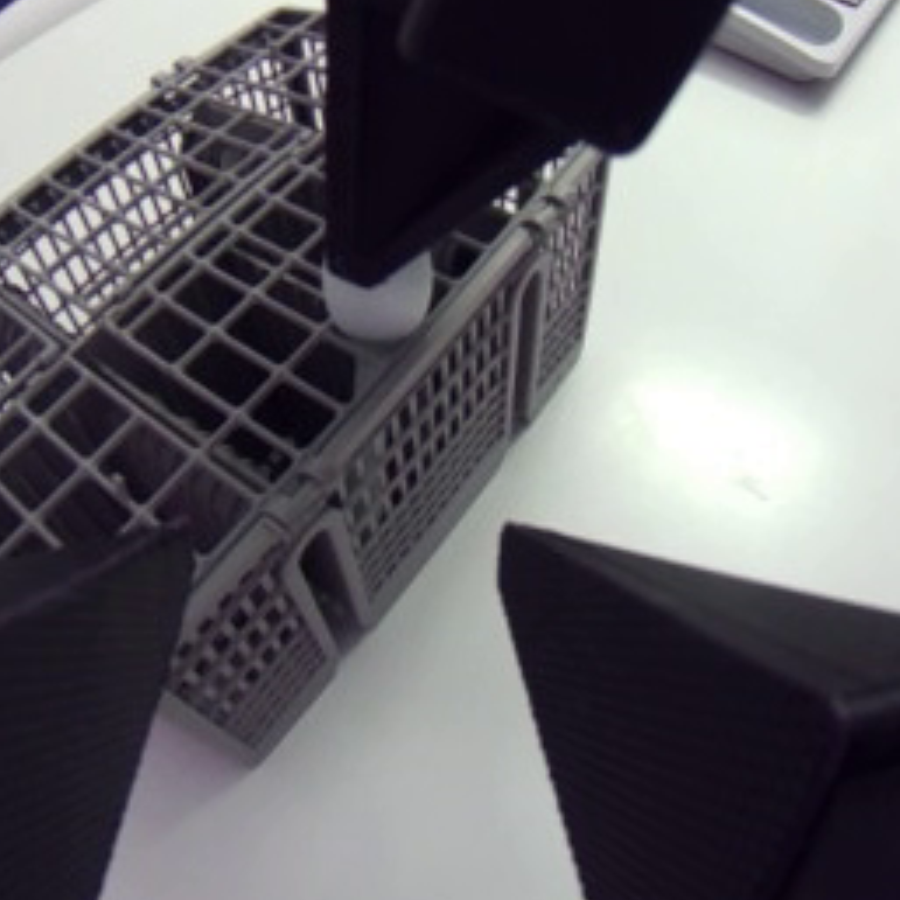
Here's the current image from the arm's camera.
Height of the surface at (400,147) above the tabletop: 7.0 in
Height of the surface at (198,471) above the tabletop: 4.7 in
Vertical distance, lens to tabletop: 10.3 in
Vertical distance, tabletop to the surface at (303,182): 4.7 in
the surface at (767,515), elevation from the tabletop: 0.0 in
